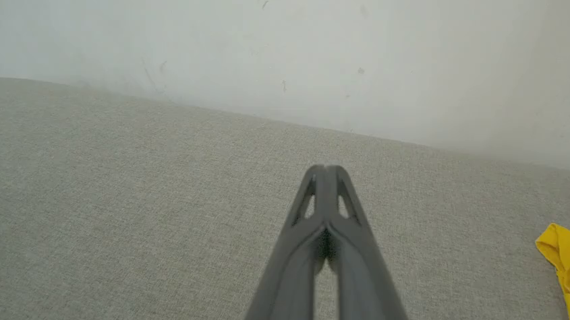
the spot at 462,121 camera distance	18.9 inches.
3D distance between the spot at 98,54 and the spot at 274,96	13.5 inches.
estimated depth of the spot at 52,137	15.3 inches.
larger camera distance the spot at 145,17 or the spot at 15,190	The spot at 145,17.
